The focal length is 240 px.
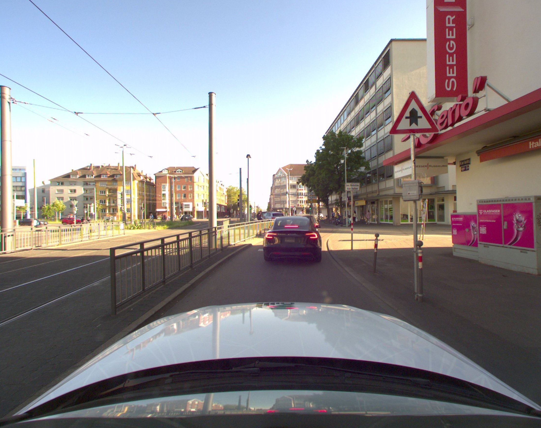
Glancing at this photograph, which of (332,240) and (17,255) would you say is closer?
(17,255)

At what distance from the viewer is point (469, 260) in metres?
6.76

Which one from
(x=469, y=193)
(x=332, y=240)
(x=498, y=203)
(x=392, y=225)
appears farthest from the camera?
(x=392, y=225)

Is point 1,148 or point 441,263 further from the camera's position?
point 1,148

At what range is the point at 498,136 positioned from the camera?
5987 millimetres

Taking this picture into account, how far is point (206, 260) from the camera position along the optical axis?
717 cm

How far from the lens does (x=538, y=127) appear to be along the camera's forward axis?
17.5 ft

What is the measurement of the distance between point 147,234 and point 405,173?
17537 millimetres

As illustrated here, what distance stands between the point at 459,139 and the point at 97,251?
12905mm

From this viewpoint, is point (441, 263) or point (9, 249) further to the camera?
point (9, 249)

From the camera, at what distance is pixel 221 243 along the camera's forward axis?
29.2ft

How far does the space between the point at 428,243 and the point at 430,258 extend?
4224mm

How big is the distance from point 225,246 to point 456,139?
8065 millimetres

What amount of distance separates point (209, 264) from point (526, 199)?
25.5ft

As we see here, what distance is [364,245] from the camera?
34.6 ft

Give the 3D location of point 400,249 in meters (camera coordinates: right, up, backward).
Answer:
(4.97, -1.35, -8.99)

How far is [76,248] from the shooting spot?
10.6 meters

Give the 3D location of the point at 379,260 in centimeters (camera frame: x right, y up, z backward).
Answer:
(333, -139, -717)

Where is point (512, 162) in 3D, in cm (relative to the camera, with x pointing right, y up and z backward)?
(628, 132, -609)

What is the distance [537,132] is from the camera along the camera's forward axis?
5.19 meters

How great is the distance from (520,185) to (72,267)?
39.6 ft

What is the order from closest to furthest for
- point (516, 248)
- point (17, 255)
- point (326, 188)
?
point (516, 248) → point (17, 255) → point (326, 188)

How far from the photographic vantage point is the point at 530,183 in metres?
5.67
